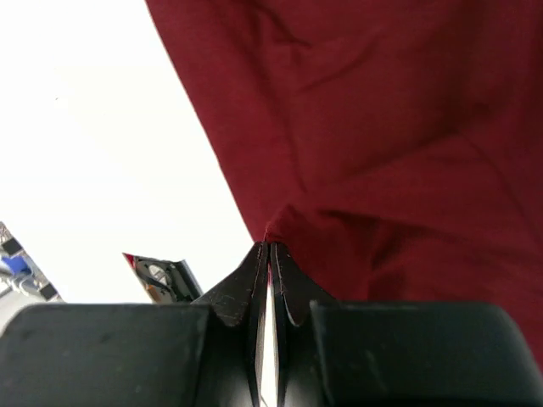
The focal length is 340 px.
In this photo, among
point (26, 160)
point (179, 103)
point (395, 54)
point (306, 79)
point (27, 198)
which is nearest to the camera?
point (395, 54)

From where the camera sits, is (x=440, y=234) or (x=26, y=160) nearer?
(x=440, y=234)

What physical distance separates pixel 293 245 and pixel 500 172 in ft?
0.364

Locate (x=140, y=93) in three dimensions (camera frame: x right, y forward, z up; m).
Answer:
(-0.090, 0.232, 0.076)

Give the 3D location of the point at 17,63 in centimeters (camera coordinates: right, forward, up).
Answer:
(-22.5, 29.7, 12.5)

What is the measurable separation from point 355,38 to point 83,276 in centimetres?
56.6

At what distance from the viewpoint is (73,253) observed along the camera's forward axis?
1.650 feet

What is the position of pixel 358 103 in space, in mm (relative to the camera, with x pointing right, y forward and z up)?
(40, 149, 44)

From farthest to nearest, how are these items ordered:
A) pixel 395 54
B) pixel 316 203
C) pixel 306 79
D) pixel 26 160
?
pixel 26 160 > pixel 316 203 > pixel 306 79 > pixel 395 54

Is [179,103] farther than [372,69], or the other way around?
[179,103]

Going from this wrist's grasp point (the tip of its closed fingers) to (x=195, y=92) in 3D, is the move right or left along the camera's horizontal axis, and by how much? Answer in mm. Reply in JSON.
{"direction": "left", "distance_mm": 41}

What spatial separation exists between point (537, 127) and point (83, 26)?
0.266 meters

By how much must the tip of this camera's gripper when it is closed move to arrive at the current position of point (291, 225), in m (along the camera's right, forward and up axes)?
(0.014, 0.051, 0.007)

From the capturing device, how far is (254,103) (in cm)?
17.3

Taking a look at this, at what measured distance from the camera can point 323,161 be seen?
0.569 ft

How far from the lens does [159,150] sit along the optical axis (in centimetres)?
25.5

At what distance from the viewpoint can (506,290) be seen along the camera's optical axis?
0.162 metres

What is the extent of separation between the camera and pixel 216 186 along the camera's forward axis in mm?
243

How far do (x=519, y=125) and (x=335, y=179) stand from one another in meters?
0.081

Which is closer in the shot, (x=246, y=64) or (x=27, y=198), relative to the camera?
(x=246, y=64)

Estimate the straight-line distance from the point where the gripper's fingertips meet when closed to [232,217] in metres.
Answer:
0.108

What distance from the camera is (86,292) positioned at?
582mm

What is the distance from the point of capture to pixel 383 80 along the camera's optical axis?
0.458 feet

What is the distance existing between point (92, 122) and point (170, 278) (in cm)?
17.1

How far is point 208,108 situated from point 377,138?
95mm

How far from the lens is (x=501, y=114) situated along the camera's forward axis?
12.4cm

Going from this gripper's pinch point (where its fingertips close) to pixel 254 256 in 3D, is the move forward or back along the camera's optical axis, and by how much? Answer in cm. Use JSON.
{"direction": "back", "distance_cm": 2.5}
